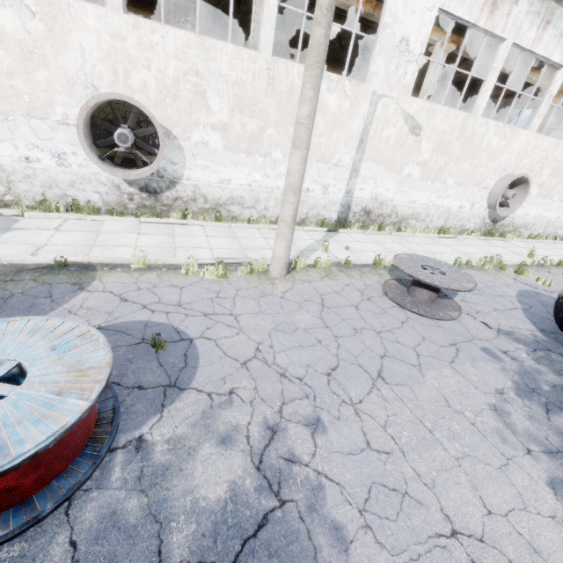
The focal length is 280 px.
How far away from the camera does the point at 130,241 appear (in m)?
7.92

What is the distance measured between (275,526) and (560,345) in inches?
314

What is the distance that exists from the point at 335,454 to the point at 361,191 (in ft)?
36.4

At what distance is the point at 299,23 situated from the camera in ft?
63.3

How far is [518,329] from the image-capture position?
7.16 metres

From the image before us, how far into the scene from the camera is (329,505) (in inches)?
118

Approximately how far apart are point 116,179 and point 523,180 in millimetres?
19095

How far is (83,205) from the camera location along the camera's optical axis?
359 inches

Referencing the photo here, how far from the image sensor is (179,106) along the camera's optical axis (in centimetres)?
867

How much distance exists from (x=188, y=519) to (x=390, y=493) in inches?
86.4

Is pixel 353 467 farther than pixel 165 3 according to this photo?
No

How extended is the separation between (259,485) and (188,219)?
8734 millimetres

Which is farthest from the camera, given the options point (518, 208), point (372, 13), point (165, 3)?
point (165, 3)

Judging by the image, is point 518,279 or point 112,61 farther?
point 518,279

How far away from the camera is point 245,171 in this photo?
10289mm

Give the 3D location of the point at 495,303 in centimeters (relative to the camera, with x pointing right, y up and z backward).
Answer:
(636, -64, -836)

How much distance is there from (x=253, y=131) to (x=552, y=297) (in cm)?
1165

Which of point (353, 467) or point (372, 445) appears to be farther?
point (372, 445)

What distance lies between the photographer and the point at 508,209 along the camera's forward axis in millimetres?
15508

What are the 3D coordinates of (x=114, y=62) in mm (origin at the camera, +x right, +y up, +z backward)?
(-4576, 6000, -7727)

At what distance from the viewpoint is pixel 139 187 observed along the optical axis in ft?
30.9

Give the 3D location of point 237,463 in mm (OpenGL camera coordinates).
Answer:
(-500, -2085, -3230)

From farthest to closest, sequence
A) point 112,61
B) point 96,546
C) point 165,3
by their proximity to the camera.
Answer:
1. point 165,3
2. point 112,61
3. point 96,546
